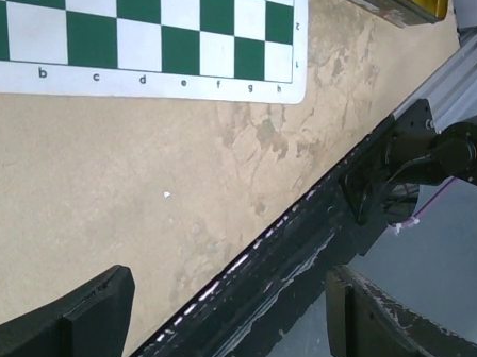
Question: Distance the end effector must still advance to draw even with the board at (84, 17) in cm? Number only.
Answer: 23.0

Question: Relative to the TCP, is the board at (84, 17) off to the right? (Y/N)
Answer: N

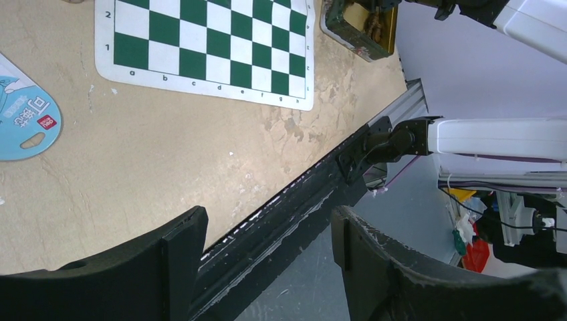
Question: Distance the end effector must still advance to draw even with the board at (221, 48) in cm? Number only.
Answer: 31.5

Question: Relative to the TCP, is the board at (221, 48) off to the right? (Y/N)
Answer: N

